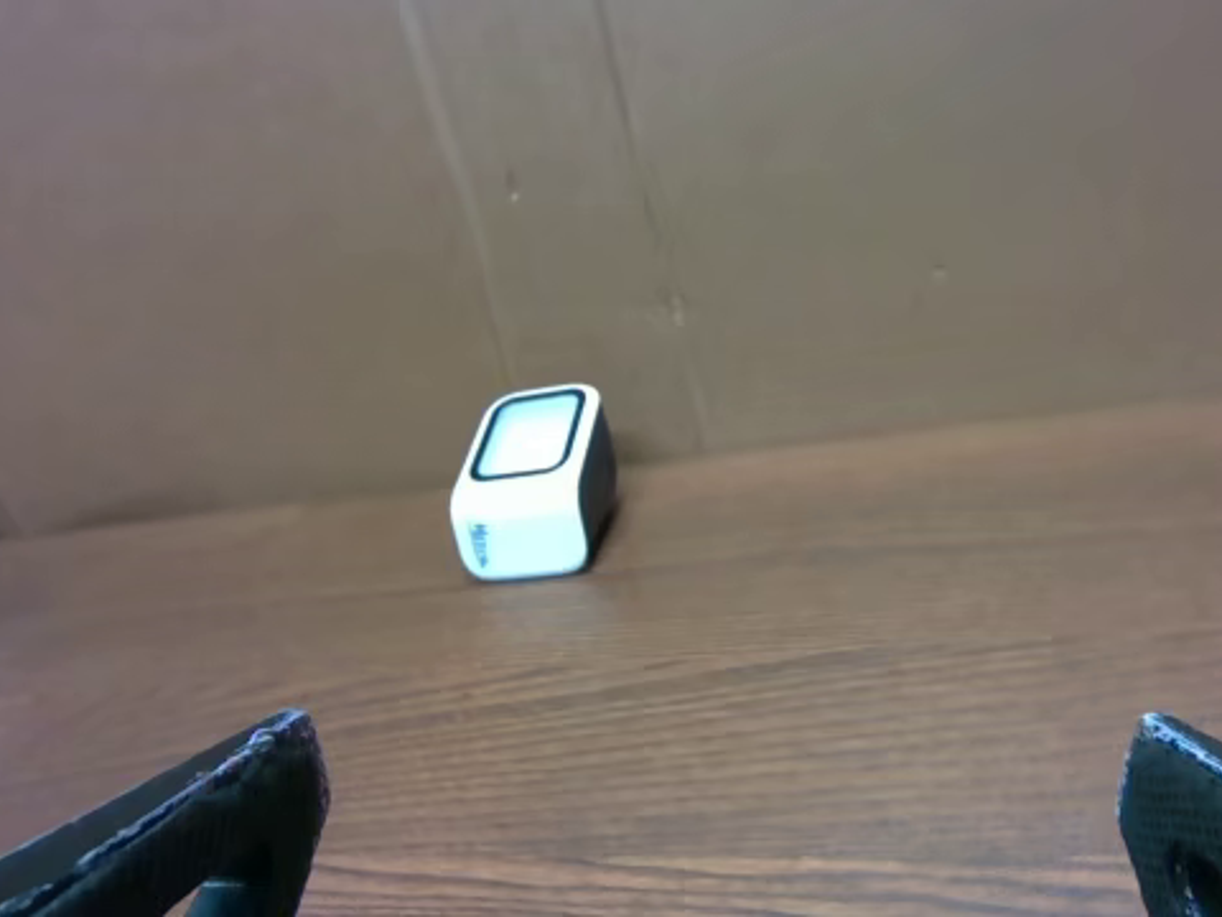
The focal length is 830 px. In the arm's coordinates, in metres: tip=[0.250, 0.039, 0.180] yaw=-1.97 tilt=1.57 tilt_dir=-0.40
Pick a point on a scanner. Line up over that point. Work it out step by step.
Scanner: pixel (535, 485)
Where the gripper would land: below the image
Gap right in the image ~ -0.150 m
Gap up in the image ~ 0.397 m
Image right, in the arm's axes = (cos(yaw), sin(yaw)) = (cos(-1.97), sin(-1.97)) = (-0.389, -0.921)
Image up, in the arm's axes = (-sin(yaw), cos(yaw)) = (0.921, -0.389)
Move = gap right * image right + gap up * image up = -0.150 * (-0.389, -0.921) + 0.397 * (0.921, -0.389) = (0.424, -0.016) m
New position = tip + move = (0.250, 0.039) + (0.424, -0.016) = (0.674, 0.023) m
Length of the move = sqrt(0.424**2 + (-0.016)**2) = 0.424 m
Already lined up (within 0.02 m)? 0.424 >= 0.02, so no
